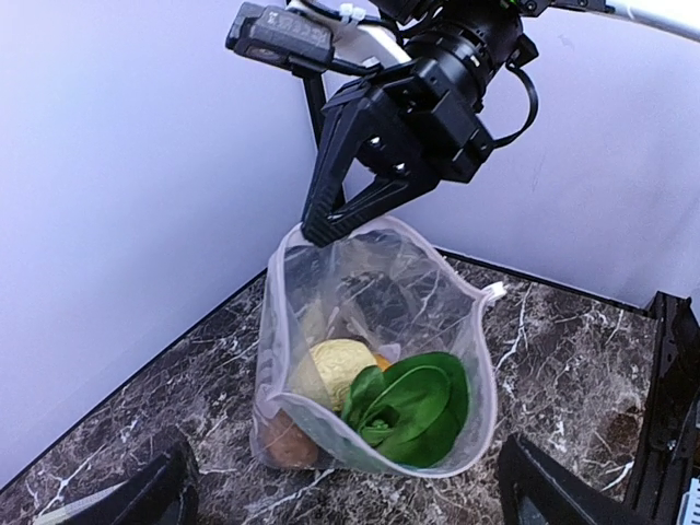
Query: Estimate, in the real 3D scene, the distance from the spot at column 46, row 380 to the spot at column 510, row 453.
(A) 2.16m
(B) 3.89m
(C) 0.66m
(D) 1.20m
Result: (C)
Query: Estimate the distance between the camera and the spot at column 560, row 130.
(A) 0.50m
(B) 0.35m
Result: (A)
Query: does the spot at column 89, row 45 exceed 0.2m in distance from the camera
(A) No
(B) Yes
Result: (B)
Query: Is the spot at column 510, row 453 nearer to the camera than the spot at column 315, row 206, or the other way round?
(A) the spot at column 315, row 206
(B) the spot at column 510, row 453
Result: (B)
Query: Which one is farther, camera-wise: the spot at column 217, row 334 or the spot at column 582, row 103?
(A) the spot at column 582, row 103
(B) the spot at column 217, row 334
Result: (B)
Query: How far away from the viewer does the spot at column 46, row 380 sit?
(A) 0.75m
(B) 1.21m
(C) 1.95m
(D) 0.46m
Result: (D)
